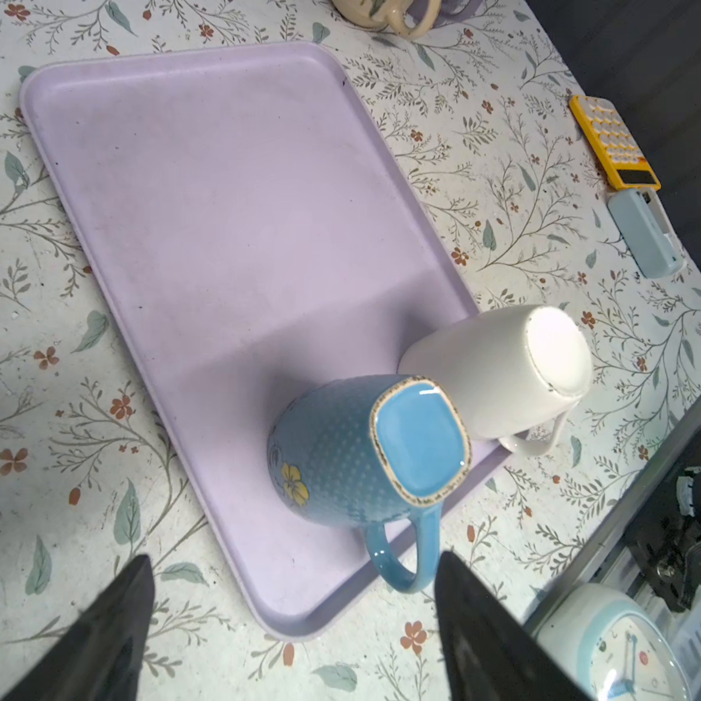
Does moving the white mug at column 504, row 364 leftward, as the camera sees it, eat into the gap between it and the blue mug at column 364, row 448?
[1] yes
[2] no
[1] yes
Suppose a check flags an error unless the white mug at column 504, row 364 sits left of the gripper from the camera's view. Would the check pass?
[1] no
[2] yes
[1] no
